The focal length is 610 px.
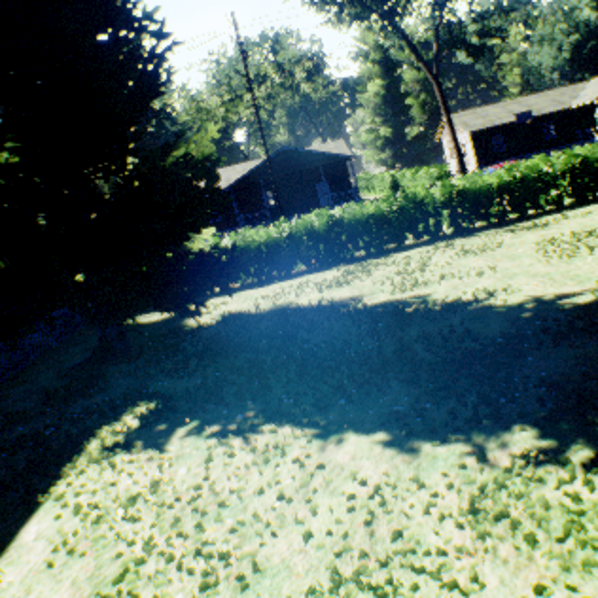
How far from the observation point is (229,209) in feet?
176

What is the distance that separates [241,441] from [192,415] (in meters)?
1.96

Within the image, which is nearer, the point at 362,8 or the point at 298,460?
the point at 298,460

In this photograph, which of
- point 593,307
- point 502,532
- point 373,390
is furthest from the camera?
point 593,307

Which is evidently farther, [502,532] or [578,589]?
[502,532]

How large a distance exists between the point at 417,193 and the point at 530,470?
1916cm

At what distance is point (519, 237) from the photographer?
65.4 ft

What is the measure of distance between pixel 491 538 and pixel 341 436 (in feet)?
10.2

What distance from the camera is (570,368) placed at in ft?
29.0

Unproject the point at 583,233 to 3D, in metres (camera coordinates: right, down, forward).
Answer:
(8.45, -2.02, 17.78)

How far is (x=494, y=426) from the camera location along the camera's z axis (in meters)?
7.74

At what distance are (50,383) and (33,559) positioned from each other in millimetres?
9315

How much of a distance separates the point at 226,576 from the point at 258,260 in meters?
18.6

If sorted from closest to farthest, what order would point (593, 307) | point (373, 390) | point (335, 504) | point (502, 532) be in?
point (502, 532), point (335, 504), point (373, 390), point (593, 307)

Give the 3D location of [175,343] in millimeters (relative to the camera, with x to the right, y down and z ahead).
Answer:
(-3361, 1078, 16949)

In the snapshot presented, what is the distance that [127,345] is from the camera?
56.9 feet

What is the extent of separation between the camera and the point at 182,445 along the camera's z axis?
32.0ft

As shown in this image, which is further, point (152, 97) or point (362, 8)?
point (362, 8)

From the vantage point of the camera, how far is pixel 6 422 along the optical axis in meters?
13.3

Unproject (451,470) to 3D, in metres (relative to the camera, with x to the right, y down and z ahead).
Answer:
(1.68, 1.81, 7.04)

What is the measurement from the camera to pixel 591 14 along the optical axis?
218 ft

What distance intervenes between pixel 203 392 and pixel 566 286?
7.80 meters

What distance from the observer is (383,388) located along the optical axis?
9905mm
